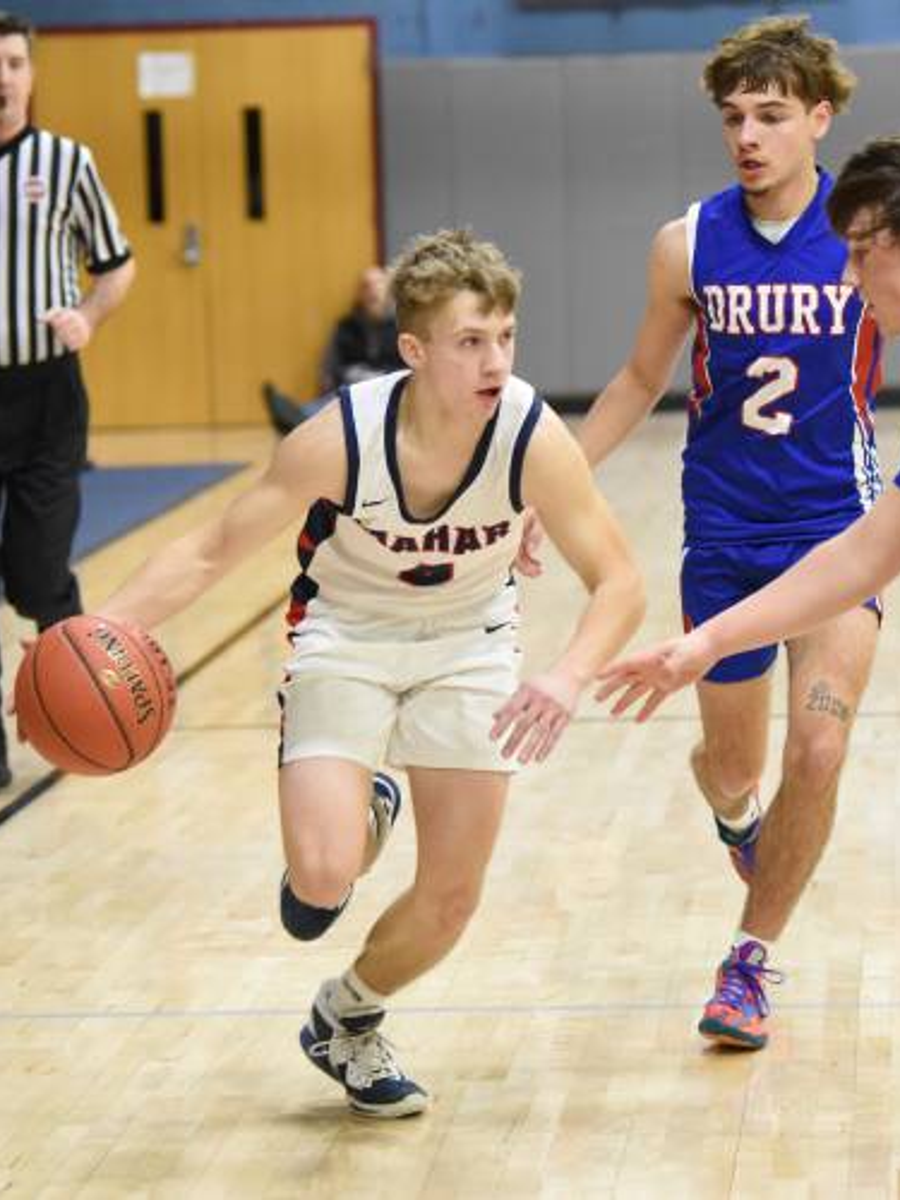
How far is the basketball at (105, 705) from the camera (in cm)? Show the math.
Edges: (13, 695), (177, 695)
True span ≈ 25.3 cm
Apparent span = 177 − 13 = 164 px
Focal length ≈ 5020 px
Depth = focal length × true span / apparent span = 5020 × 25.3 / 164 = 774.4 cm
